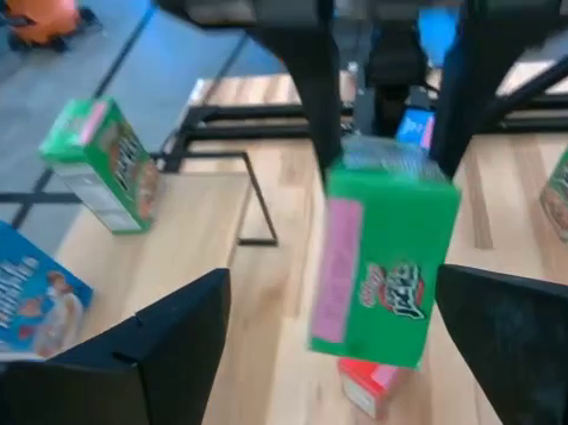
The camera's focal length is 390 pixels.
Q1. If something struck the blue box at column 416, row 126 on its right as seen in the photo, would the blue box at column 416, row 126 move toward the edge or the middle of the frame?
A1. The middle

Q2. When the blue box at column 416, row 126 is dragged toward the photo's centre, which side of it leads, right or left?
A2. Left

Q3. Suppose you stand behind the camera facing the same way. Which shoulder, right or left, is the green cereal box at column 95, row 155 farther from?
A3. Right

